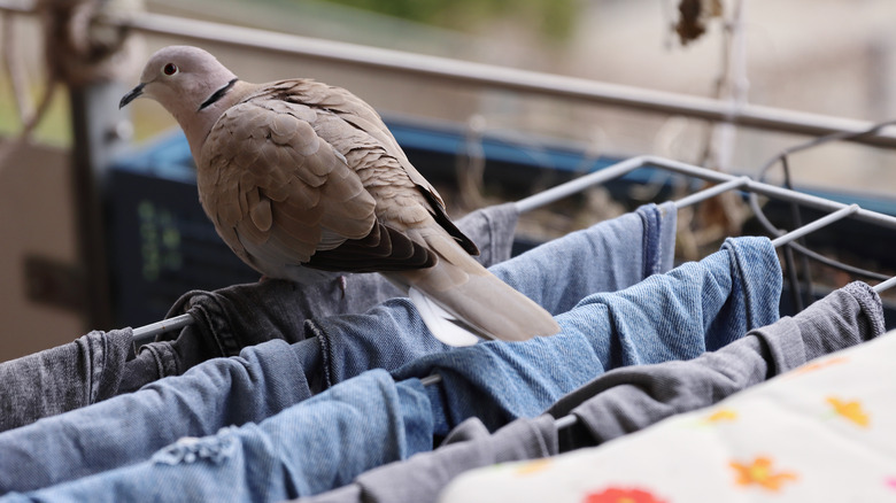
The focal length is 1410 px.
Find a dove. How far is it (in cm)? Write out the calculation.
Location: (326, 194)
Edge pixels: (147, 67), (537, 335)
Apparent size = √((537 − 147)² + (335 − 67)²) = 473 px
Real size ≈ 26.0 cm
Depth = focal length × real size / apparent size = 1410 × 26.0 / 473 = 77.5 cm
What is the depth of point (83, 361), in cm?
67.2
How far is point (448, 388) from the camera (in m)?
0.650
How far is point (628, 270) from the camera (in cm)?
80.2
